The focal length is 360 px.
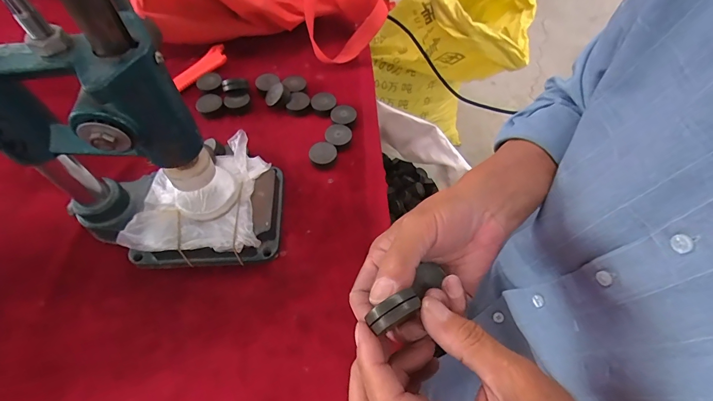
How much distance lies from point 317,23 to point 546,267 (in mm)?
439

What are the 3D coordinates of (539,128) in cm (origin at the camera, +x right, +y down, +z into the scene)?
(17.9, -7.0, 34.7)

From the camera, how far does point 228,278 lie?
35.1cm

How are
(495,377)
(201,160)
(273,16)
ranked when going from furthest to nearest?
(273,16) > (201,160) > (495,377)

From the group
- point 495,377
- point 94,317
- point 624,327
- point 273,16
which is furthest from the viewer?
point 273,16

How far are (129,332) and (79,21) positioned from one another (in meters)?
0.262

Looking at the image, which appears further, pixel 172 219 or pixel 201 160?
pixel 172 219

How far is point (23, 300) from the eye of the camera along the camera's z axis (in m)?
0.340

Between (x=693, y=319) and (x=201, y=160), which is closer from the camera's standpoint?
(x=693, y=319)

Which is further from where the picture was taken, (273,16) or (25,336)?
(273,16)

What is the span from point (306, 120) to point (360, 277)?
26.2 centimetres

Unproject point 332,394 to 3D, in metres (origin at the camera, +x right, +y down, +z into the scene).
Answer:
(-0.020, 0.165, 0.302)

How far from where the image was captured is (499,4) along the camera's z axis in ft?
3.424

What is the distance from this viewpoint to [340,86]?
489 millimetres

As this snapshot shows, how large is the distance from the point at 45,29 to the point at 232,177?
180mm

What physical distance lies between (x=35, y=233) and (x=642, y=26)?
1.840 ft

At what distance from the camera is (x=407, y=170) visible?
80.2cm

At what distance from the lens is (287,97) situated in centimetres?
46.5

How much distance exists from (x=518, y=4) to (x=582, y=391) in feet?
3.167

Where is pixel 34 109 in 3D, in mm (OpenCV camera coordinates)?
(-226, -64, 250)

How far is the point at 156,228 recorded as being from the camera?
333 millimetres

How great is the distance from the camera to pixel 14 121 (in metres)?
0.243

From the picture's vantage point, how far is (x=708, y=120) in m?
0.192
